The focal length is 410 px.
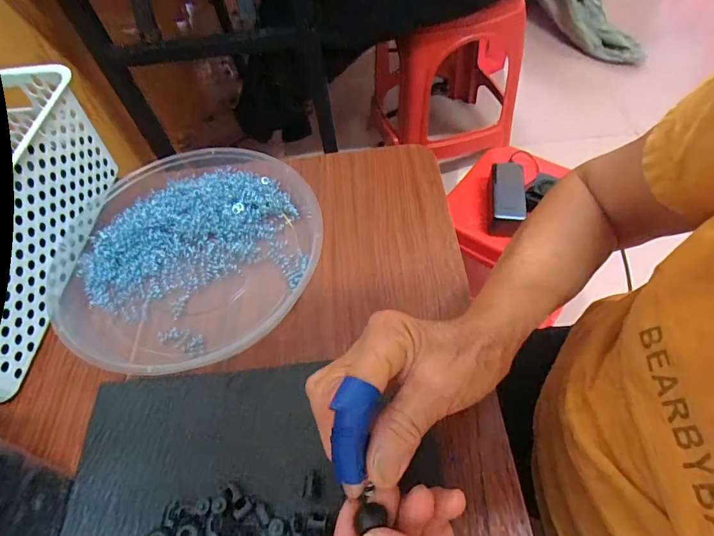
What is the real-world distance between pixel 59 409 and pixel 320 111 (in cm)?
96.5

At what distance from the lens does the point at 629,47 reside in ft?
4.349

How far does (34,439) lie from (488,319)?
1.123 feet

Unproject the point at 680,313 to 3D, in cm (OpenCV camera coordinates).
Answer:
(18.3, 2.6, 23.3)

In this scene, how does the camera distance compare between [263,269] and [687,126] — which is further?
[263,269]

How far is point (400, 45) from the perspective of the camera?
872mm

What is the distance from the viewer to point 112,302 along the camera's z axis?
368 mm

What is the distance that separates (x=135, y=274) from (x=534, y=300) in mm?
336

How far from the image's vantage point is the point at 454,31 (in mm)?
835

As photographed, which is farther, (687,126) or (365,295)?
(365,295)

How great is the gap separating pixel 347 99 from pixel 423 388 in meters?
1.154

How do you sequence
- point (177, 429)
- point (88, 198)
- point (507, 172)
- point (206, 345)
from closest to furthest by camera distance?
1. point (177, 429)
2. point (206, 345)
3. point (88, 198)
4. point (507, 172)

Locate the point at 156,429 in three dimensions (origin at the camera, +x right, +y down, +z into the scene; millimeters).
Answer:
(-144, 116, 296)

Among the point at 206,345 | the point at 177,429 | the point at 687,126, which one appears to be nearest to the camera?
the point at 687,126

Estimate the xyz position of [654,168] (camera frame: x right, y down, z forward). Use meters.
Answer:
(0.192, -0.064, 0.267)

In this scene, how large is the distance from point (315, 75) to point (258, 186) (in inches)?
26.46

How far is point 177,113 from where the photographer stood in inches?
43.71

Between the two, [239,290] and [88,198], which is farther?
[88,198]

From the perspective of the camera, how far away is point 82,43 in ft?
2.217

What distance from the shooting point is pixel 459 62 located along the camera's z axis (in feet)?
3.651

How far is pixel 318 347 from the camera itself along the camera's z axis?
0.329 m

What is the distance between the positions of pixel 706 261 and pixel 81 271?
1.531ft

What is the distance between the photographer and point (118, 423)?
300mm
